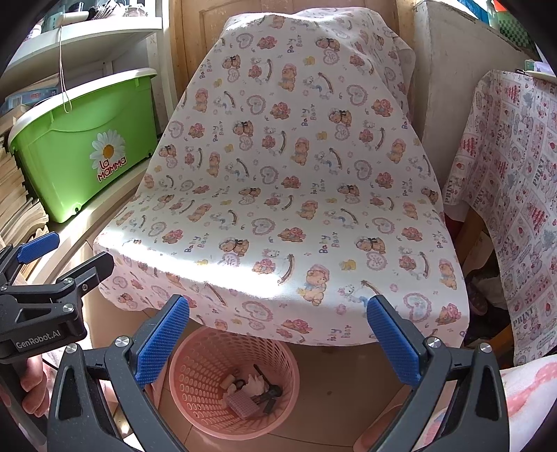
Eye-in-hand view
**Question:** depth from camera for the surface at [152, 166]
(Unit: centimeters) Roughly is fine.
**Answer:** 38 centimeters

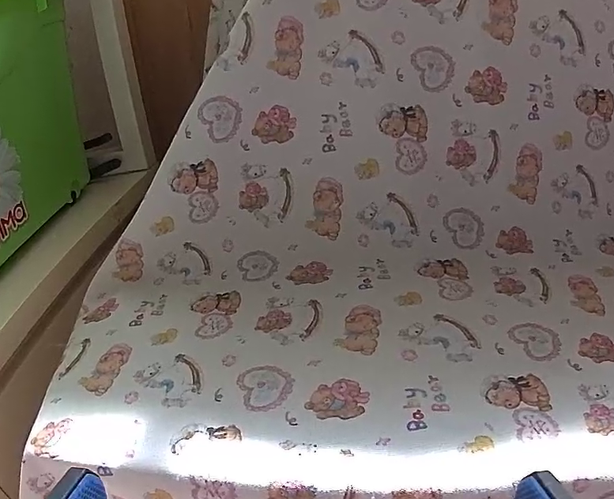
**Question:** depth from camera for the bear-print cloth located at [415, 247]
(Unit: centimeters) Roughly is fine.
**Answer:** 38 centimeters

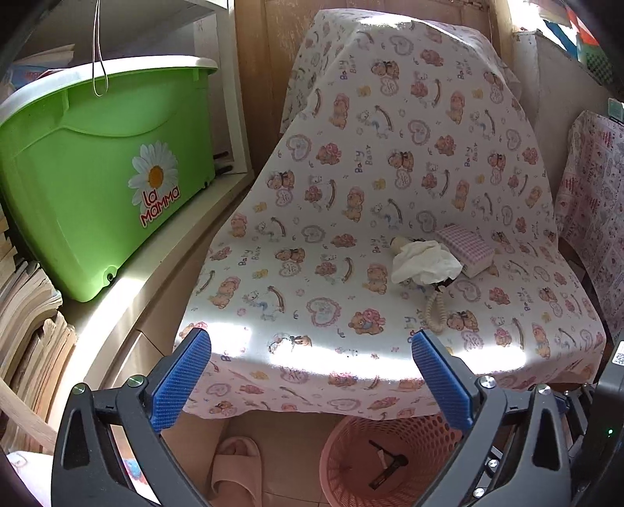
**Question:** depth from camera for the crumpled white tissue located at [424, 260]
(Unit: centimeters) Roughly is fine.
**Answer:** 22 centimeters

